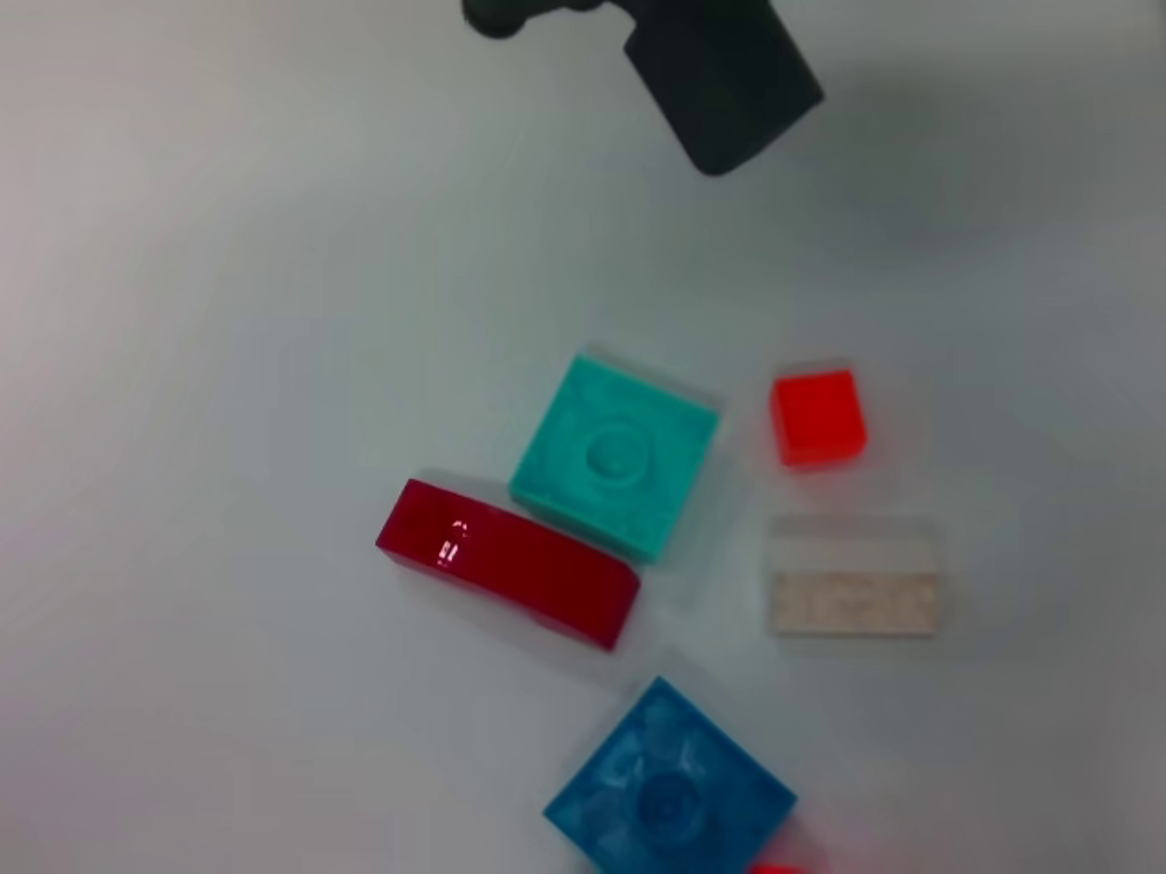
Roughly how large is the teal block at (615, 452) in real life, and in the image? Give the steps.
Actual span ≈ 3.3 cm
Edge pixels: (579, 532), (648, 383)
Span in pixels = √((648 - 579)² + (532 - 383)²) = 164 px
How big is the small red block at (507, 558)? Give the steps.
Actual span ≈ 4.9 cm
Edge pixels: (392, 510), (628, 610)
Span in pixels = √((628 - 392)² + (610 - 510)²) = 256 px
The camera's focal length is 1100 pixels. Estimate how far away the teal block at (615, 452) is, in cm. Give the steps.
Distance = focal length · actual span / span in pixels = 1100 · 3.3 / 164 = 22.1 cm
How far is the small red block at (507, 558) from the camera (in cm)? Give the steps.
Distance = focal length · actual span / span in pixels = 1100 · 4.9 / 256 = 21.1 cm
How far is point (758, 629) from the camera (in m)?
0.21
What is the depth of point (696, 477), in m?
0.22
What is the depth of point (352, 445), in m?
0.23
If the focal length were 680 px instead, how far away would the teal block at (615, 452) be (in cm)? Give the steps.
Distance = focal length · actual span / span in pixels = 680 · 3.3 / 164 = 13.7 cm
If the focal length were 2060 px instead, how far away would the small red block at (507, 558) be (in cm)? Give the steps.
Distance = focal length · actual span / span in pixels = 2060 · 4.9 / 256 = 39.4 cm
